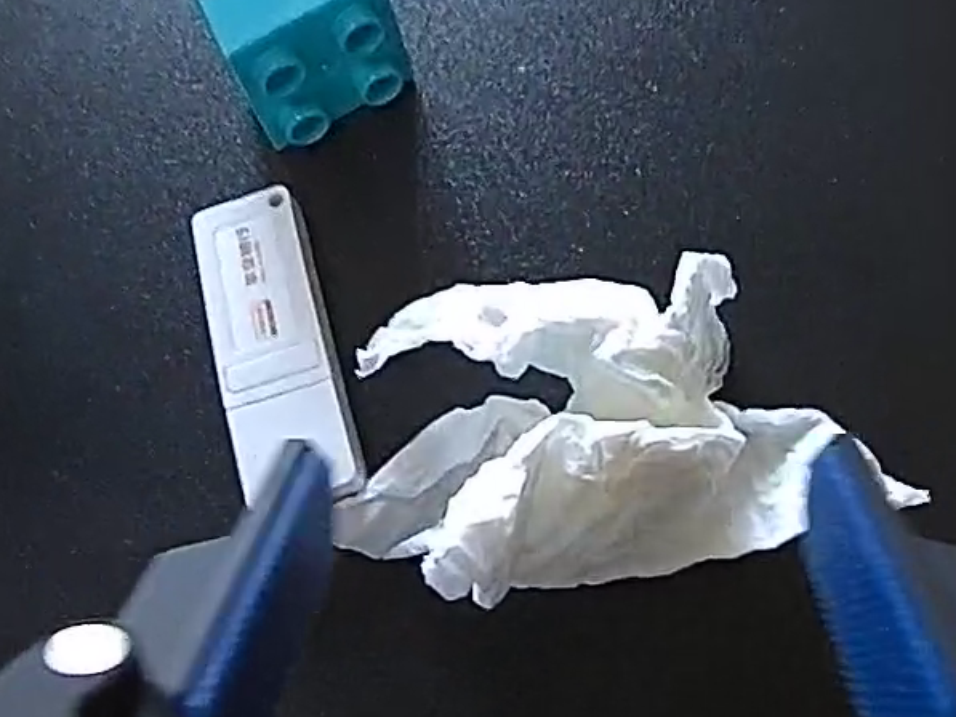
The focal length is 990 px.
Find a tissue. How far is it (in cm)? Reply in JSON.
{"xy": [647, 476], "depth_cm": 12.8}
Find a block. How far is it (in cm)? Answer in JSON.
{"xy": [301, 20], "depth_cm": 16.2}
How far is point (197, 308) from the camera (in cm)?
17.3
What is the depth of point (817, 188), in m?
0.175
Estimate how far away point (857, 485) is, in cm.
10.1
